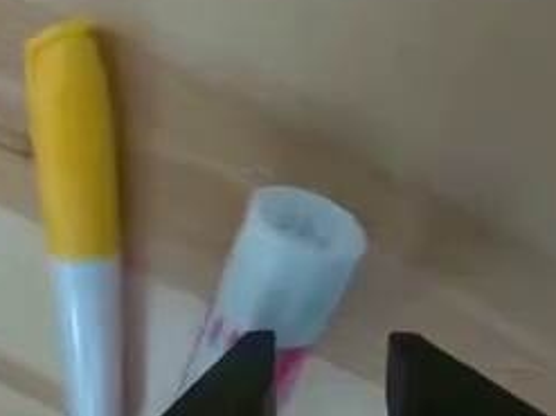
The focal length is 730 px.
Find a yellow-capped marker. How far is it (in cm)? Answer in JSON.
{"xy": [70, 104], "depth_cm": 10.9}
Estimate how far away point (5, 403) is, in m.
0.158
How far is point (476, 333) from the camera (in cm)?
11.9
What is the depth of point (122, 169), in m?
0.122
